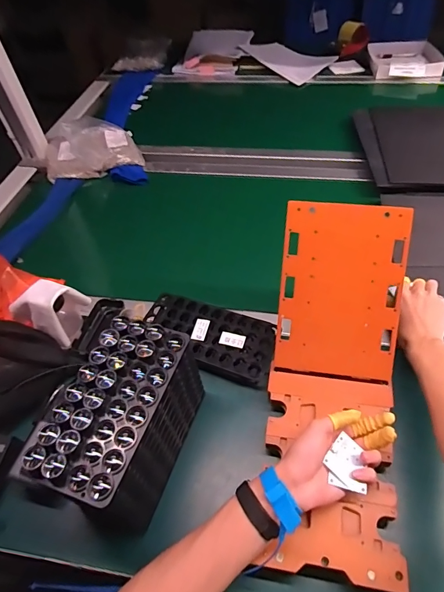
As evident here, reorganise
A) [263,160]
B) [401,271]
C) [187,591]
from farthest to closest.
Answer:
[263,160] → [401,271] → [187,591]

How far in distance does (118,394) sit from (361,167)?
735mm

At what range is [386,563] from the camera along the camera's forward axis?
407mm

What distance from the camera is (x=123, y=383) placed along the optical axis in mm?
438

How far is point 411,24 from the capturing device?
1921mm

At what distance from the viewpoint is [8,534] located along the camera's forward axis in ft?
1.603

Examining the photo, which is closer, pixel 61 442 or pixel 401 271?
pixel 61 442

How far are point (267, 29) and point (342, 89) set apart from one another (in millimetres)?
1364

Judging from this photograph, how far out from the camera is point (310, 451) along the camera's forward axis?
0.424 m

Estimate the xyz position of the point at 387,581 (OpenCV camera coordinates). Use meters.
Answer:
(0.172, 0.295, 0.397)

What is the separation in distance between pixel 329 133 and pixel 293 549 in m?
1.123

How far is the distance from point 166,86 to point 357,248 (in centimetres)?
103.0

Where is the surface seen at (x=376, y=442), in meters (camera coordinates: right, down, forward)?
(0.183, 0.173, 0.451)

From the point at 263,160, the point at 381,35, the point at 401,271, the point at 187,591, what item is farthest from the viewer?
the point at 381,35

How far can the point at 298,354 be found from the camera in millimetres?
542

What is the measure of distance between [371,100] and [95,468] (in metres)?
1.253

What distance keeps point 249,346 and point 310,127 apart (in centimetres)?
86.2

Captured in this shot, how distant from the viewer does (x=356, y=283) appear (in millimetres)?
510

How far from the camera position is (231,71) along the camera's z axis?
4.095ft

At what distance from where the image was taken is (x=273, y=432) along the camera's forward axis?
1.659ft

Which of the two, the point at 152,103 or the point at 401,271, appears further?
the point at 152,103

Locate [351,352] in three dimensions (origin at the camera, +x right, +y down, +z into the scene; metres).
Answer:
(0.179, 0.078, 0.526)

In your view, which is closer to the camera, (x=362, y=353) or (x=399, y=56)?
(x=362, y=353)
